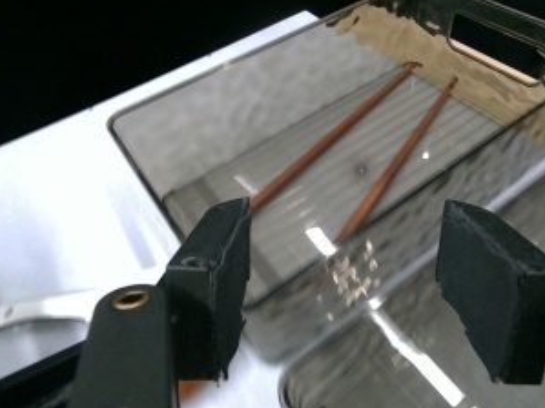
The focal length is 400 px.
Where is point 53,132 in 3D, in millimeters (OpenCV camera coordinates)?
(-194, -65, 368)

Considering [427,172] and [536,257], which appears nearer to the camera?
[536,257]

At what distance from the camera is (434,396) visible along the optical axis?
7.30 inches

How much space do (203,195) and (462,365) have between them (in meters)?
0.196

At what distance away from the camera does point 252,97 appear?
0.286m

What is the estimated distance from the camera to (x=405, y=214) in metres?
0.176

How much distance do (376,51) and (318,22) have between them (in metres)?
0.074

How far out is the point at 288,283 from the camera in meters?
0.151

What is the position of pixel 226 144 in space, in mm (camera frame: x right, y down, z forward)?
(-33, -44, 299)

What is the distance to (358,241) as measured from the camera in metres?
0.163

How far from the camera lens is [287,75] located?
0.952 feet

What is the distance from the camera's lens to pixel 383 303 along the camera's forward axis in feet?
0.477

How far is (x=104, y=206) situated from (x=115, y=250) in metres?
0.043

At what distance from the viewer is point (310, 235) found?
254 mm

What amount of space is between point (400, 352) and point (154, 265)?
159mm

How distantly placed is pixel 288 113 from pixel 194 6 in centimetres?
30.6

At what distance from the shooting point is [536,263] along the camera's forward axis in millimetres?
66

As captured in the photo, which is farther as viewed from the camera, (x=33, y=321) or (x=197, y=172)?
(x=197, y=172)

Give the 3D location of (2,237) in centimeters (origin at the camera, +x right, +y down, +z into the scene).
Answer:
(-19.2, 2.4, 29.8)

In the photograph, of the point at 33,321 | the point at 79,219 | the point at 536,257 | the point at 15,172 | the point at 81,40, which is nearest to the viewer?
the point at 536,257

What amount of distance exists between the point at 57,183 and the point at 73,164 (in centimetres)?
2.0

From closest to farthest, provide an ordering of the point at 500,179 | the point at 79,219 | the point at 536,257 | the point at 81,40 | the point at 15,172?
the point at 536,257
the point at 500,179
the point at 79,219
the point at 15,172
the point at 81,40
